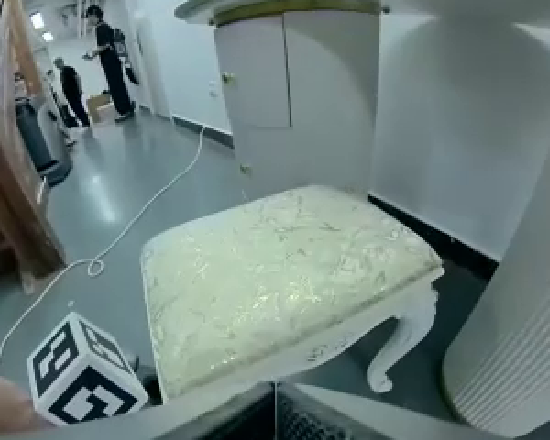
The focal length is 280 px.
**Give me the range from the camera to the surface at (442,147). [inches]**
30.9 inches.

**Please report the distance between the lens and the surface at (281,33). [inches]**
19.4 inches.

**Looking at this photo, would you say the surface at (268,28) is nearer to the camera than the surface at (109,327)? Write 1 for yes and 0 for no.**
1

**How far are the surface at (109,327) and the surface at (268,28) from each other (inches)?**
35.8 inches.

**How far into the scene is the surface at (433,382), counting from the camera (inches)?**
21.5 inches.

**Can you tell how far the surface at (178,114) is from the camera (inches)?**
103.5 inches.

